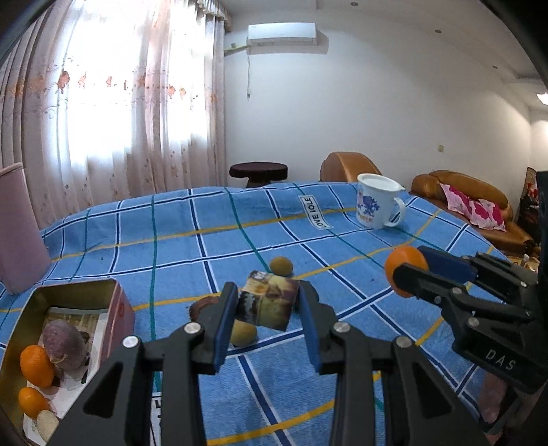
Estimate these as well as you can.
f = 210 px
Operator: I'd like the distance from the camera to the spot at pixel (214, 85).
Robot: About 6.2ft from the camera.
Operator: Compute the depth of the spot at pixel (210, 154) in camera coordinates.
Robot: 6.8ft or so.
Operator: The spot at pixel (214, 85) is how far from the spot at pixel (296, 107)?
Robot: ~3.2ft
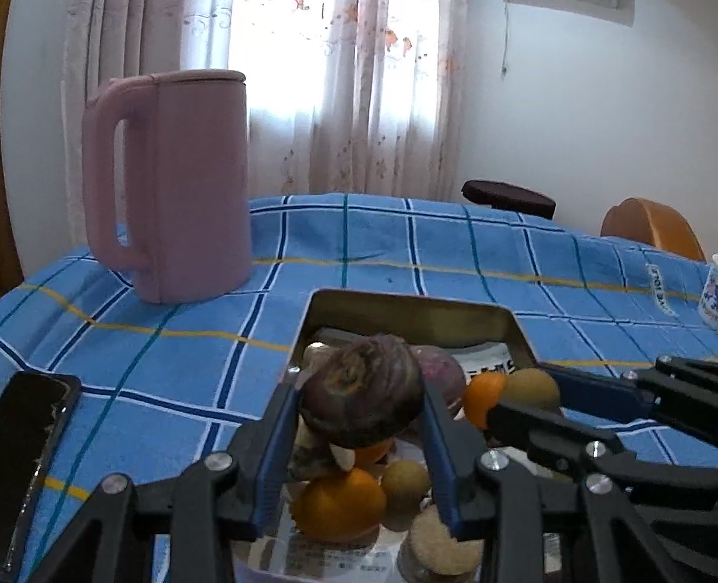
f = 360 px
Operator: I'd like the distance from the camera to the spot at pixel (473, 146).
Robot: About 7.8ft from the camera.
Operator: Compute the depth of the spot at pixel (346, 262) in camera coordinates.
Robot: 1.3ft or so.
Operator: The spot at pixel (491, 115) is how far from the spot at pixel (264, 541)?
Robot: ~8.9ft
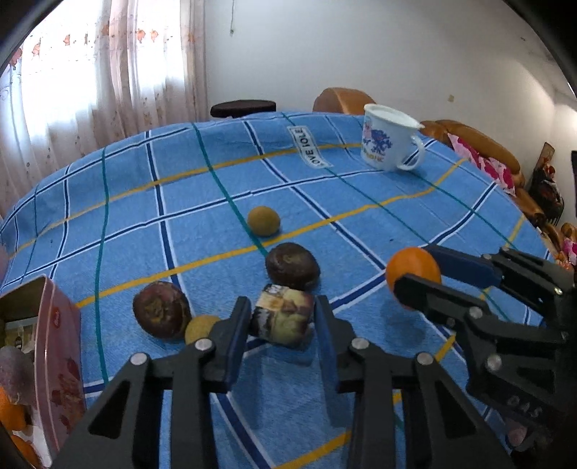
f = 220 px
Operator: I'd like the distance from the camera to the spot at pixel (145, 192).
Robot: About 0.8ft from the camera.
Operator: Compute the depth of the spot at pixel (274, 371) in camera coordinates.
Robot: 0.4ft or so.
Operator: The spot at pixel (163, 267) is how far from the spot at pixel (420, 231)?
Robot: ~0.8ft
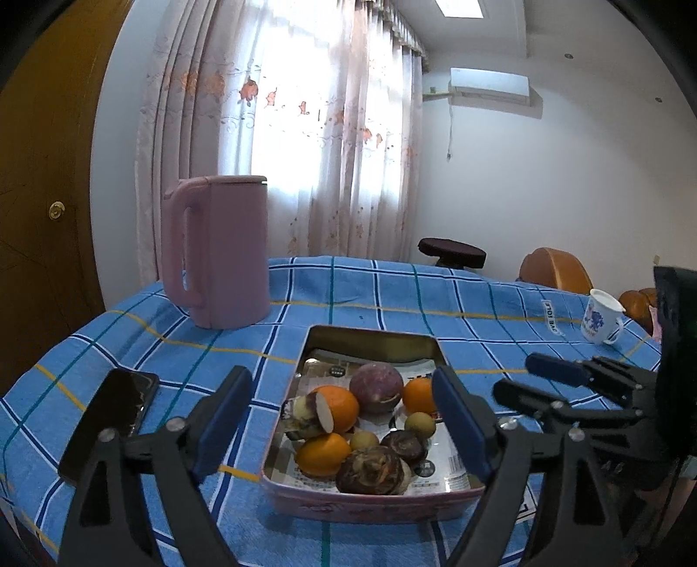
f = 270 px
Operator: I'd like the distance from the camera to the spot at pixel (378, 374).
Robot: About 0.7ft from the camera.
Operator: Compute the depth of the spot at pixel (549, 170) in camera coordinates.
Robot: 5.5ft or so.
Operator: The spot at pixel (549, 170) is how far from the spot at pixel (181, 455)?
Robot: ~9.3ft
